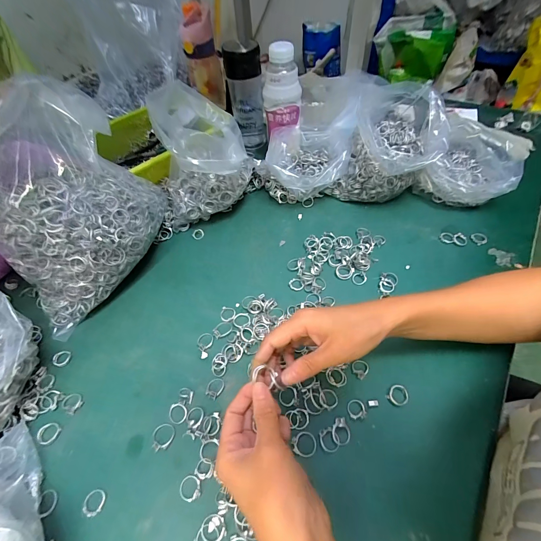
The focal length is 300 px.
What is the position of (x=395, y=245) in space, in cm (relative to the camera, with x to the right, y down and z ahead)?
(19.4, -3.8, 45.7)

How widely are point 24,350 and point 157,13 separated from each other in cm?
71.5

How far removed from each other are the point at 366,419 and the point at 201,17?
798 millimetres

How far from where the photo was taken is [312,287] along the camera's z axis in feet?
1.368

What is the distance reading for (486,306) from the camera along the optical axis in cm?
29.0

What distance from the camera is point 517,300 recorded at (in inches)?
11.63

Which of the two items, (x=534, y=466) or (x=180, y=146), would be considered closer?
(x=534, y=466)

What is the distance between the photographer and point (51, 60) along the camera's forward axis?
1446mm

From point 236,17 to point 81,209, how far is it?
76.4 cm

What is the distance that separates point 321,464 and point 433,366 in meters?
0.169

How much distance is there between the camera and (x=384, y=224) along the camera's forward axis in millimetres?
487

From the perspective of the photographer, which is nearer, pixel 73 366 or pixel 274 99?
pixel 73 366

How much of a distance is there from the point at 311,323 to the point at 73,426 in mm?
294

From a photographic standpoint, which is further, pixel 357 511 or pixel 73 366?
pixel 73 366

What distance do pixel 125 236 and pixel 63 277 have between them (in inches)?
3.53

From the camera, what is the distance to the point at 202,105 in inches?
17.93

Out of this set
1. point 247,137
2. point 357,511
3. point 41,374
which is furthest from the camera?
point 247,137

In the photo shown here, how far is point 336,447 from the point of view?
302 mm

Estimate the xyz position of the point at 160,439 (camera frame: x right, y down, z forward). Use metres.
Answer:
(-0.118, 0.181, 0.316)

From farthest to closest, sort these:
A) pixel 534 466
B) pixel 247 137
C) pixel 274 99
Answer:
pixel 247 137 → pixel 274 99 → pixel 534 466

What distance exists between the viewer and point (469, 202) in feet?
1.590

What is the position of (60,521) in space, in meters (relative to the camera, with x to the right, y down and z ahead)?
(-0.200, 0.240, 0.282)

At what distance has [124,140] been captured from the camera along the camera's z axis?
0.627 metres
